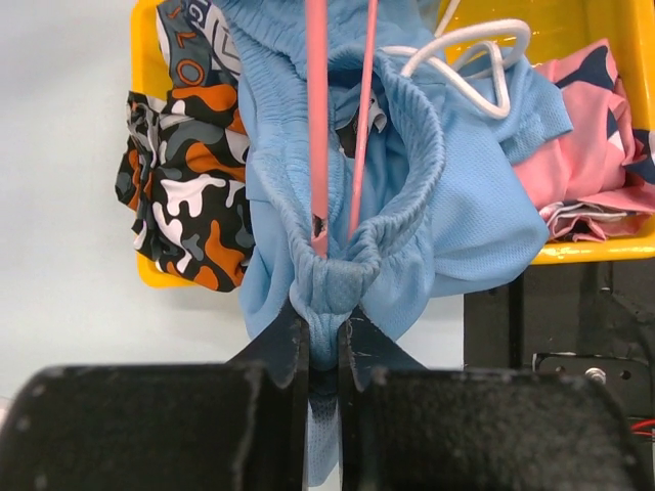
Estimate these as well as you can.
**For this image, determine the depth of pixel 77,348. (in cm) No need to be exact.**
Along the camera's viewing axis, pixel 77,348 is 42 cm out.

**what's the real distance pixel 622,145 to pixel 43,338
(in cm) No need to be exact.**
The Euclidean distance from pixel 622,145 to pixel 43,338 measures 55 cm.

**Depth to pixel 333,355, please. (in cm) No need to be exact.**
From the lens, pixel 333,355 is about 8 cm away.

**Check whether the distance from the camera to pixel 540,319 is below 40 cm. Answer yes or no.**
yes

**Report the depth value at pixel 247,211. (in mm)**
The distance from the camera to pixel 247,211 is 297 mm.

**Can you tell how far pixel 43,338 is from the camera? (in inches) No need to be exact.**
The depth of pixel 43,338 is 17 in.

